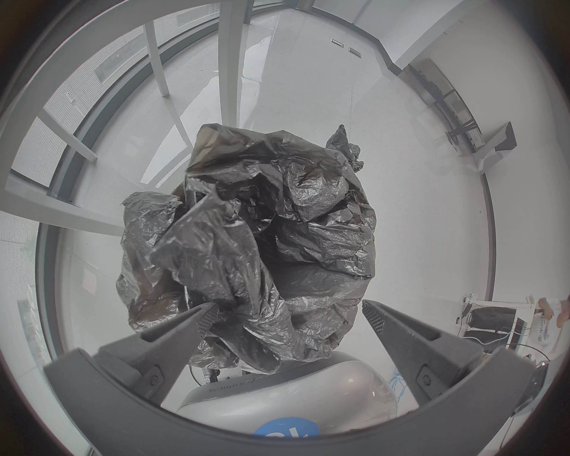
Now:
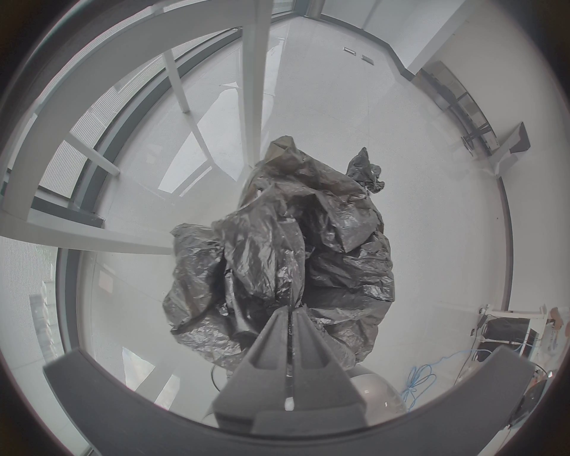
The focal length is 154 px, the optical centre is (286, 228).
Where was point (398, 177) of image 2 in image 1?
[382, 165]
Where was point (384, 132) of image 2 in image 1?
[369, 121]
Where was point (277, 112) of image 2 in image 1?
[259, 97]
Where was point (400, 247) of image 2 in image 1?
[383, 235]
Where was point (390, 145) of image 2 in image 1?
[374, 134]
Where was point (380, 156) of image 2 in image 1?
[363, 144]
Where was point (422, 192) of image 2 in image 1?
[406, 181]
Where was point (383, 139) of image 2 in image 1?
[367, 127]
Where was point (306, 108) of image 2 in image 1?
[289, 94]
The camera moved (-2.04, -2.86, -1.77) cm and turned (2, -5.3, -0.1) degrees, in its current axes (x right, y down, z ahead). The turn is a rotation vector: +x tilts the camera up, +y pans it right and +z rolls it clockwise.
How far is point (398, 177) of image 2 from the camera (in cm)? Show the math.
In image 1: (382, 165)
Lens distortion: too large to triangulate
Estimated depth ~ 53.6 cm
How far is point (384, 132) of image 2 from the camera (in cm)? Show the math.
In image 1: (369, 121)
Lens distortion: too large to triangulate
Estimated depth ~ 57.2 cm
